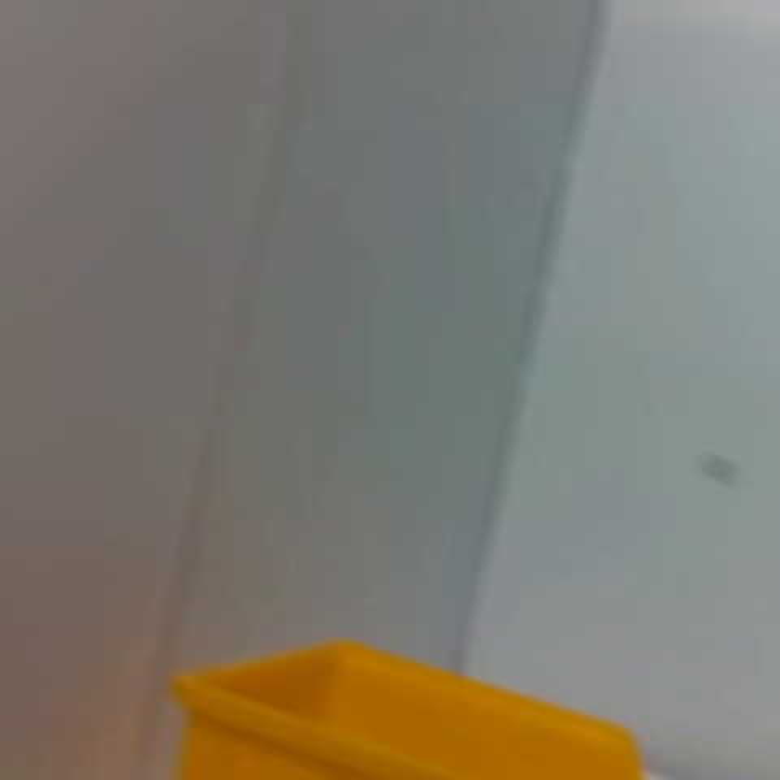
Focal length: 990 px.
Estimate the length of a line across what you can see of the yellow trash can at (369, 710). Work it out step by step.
Real size ≈ 18.9 cm
Opposite edges: (187, 710), (566, 710)
Size in pixels = 566 - 187 = 379 px
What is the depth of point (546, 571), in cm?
90.8
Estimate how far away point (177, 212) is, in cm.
52.3
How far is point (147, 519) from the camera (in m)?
0.539
